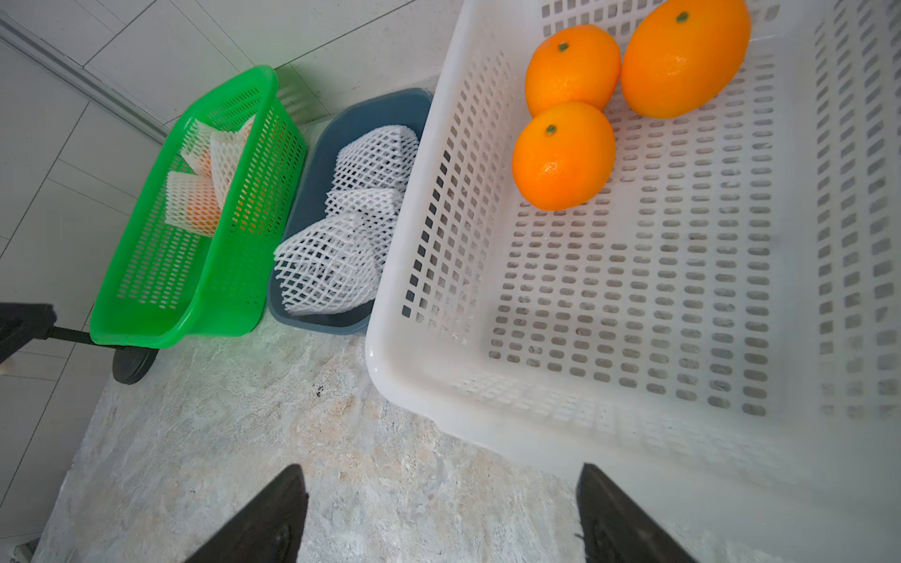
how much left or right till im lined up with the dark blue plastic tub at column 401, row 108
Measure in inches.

1.6 to the left

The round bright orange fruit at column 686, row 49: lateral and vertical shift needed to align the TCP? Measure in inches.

6.5 to the right; 5.2 up

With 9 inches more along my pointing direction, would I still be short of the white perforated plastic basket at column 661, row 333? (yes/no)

No.

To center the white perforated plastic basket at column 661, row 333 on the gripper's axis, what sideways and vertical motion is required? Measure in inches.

6.0 to the right; 1.2 down

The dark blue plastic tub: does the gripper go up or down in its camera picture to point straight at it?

up

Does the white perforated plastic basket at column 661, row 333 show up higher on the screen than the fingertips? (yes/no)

Yes.

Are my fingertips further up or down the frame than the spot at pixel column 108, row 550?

Up.

